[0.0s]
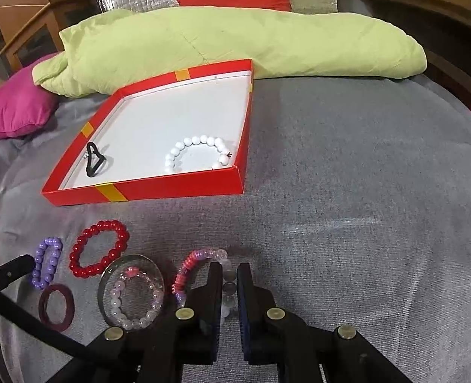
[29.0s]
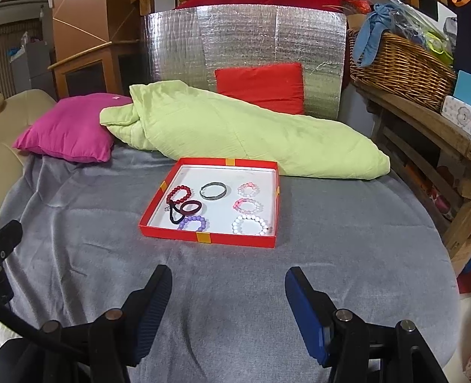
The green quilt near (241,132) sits 59 cm from the camera.
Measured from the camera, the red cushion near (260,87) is 99 cm away.
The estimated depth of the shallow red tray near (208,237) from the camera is 41 cm.
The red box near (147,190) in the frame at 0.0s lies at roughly 20 cm from the camera.
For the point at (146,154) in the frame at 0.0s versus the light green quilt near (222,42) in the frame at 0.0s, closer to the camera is the point at (146,154) in the frame at 0.0s.
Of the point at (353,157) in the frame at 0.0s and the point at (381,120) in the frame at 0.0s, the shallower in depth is the point at (353,157) in the frame at 0.0s.
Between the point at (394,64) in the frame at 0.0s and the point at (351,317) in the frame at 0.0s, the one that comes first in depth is the point at (351,317) in the frame at 0.0s.
